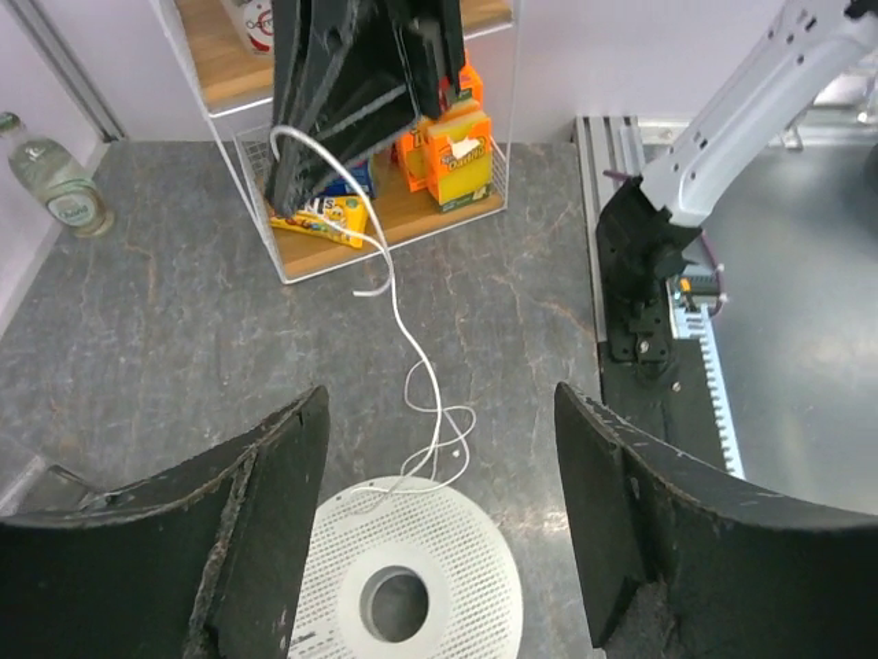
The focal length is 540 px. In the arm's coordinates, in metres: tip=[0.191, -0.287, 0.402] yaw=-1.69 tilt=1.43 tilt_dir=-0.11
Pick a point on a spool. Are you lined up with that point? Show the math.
Spool: at (454, 548)
Where the gripper would land, going straight down: (480, 572)
Offset right in the image ≈ -0.020 m
Offset up in the image ≈ 0.018 m
Image right, in the arm's axes = (cos(yaw), sin(yaw)) = (cos(-1.69), sin(-1.69)) = (-0.119, -0.993)
Image up, in the arm's axes = (-sin(yaw), cos(yaw)) = (0.993, -0.119)
Move = offset right * image right + offset up * image up = -0.020 * (-0.119, -0.993) + 0.018 * (0.993, -0.119) = (0.020, 0.018) m
New position = tip + move = (0.191, -0.287) + (0.020, 0.018) = (0.211, -0.269) m
Distance to move = sqrt(0.020^2 + 0.018^2) = 0.027 m
Lined up (within 0.02 m)? 0.027 >= 0.02, so no
